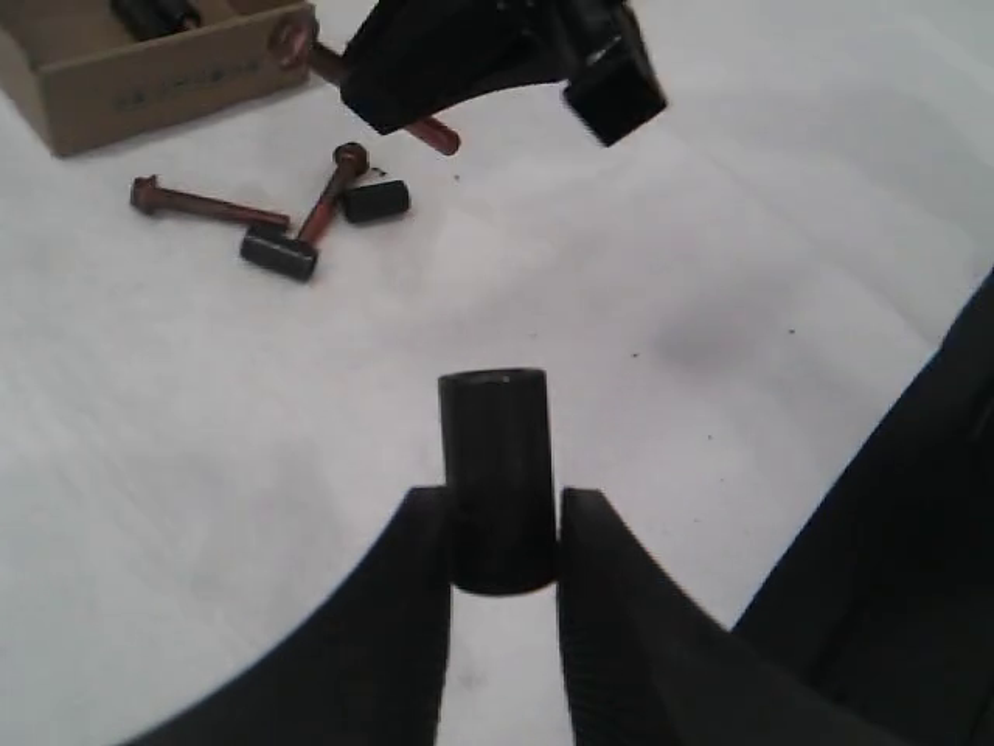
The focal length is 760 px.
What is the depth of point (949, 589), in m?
0.40
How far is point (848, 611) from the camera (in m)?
0.38
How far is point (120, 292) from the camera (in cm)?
37.4
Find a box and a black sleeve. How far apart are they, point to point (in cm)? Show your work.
Box: pixel (156, 76), depth: about 40.3 cm
Black sleeve: pixel (499, 467), depth: about 11.6 cm
Gap across the image: about 23.7 cm
Depth gap = 40.3 - 11.6 = 28.7 cm
Total distance = sqrt(gap across the image^2 + depth gap^2) = sqrt(23.7^2 + 28.7^2) = 37.2 cm
